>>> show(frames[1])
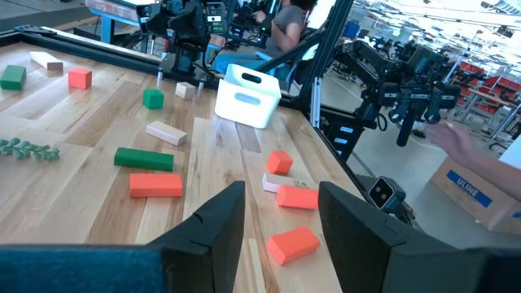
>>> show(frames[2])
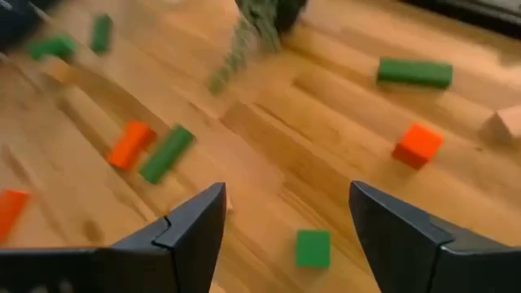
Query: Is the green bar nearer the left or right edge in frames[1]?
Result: left
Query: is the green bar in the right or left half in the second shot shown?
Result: left
